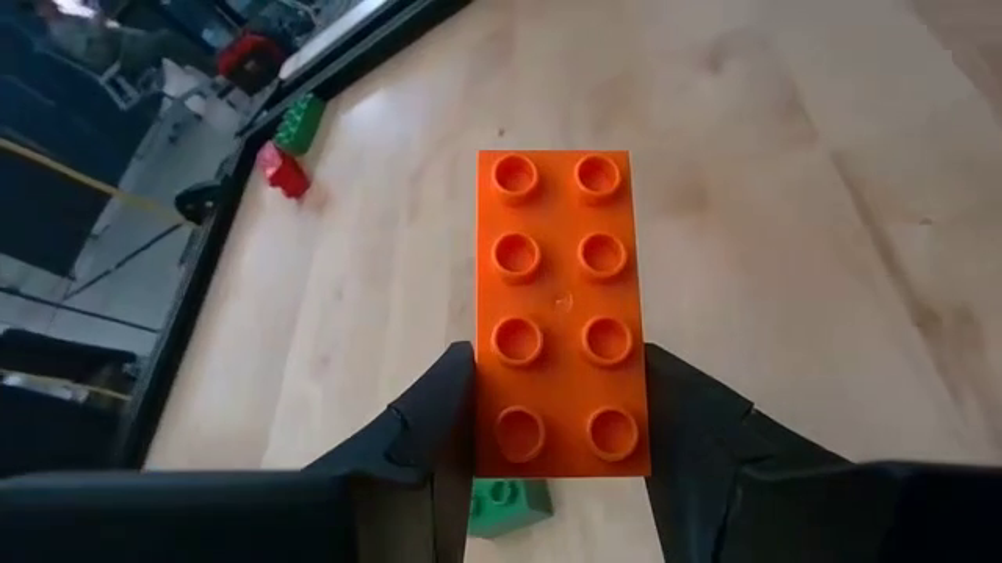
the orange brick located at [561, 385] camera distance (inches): 4
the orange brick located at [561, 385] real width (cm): 3
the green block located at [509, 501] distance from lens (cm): 18
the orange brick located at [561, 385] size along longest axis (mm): 63
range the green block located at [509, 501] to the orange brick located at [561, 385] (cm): 11
